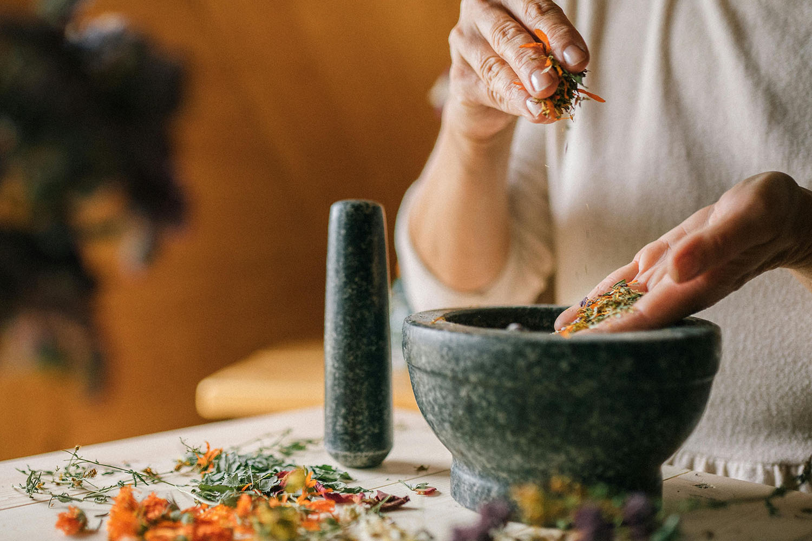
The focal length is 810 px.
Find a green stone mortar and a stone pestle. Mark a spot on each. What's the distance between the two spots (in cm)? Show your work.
Green stone mortar: at (556, 397), depth ≈ 38.9 cm
Stone pestle: at (358, 336), depth ≈ 50.4 cm
Gap across the image ≈ 10.4 cm
Depth gap = 50.4 − 38.9 = 11.5 cm
Distance = √(gap across the image² + depth gap²) = √(10.4² + 11.5²) = 15.5 cm
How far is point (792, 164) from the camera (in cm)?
56.2
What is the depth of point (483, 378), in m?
0.398
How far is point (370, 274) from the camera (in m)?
0.506
